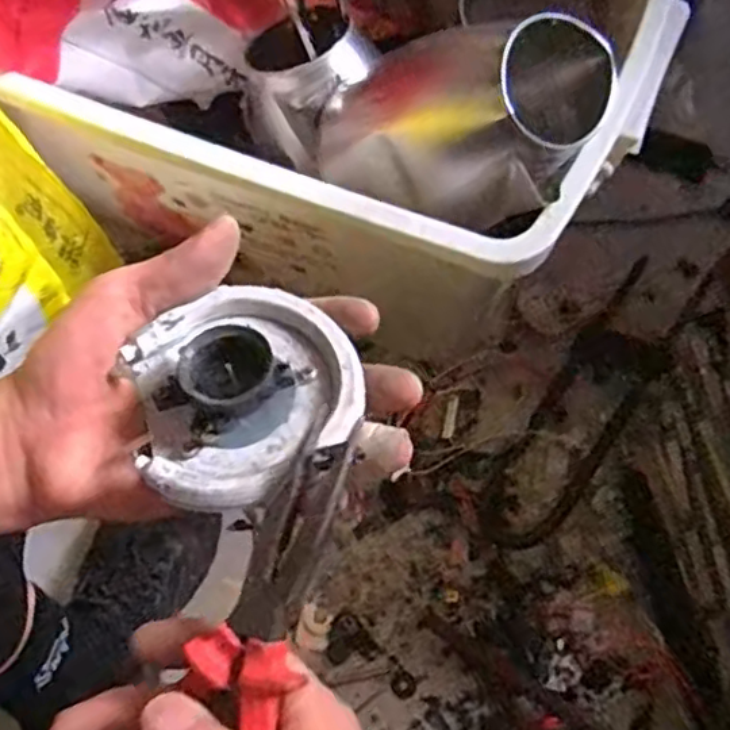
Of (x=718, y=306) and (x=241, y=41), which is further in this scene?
(x=718, y=306)

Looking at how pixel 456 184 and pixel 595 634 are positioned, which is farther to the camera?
pixel 595 634

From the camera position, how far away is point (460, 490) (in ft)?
2.41

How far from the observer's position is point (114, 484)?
12.05 inches

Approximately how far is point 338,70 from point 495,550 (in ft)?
1.44

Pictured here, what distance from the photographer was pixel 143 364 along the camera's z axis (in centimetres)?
32.2

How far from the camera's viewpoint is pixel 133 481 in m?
0.31

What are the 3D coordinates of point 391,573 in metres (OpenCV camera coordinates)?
(0.024, 0.194, 0.717)

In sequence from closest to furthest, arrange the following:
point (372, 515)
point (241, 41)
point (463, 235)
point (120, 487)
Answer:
point (120, 487)
point (463, 235)
point (241, 41)
point (372, 515)

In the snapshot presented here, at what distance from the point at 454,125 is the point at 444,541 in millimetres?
395

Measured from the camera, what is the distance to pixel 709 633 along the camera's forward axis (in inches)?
26.36

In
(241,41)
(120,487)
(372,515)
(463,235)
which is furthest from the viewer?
(372,515)

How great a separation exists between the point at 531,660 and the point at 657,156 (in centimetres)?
57.0

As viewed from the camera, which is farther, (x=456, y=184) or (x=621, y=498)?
(x=621, y=498)

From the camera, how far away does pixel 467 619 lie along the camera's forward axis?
2.289 ft

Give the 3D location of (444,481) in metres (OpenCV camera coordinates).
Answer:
(0.076, 0.112, 0.739)

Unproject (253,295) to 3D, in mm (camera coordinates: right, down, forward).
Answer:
(-47, -30, 328)

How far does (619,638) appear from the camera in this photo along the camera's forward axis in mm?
672

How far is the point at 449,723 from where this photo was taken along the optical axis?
0.67m

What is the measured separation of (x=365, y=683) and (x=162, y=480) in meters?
0.47

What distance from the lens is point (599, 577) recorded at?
69.5 cm

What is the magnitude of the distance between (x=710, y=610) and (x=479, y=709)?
221 mm

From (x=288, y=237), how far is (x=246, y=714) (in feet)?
1.32
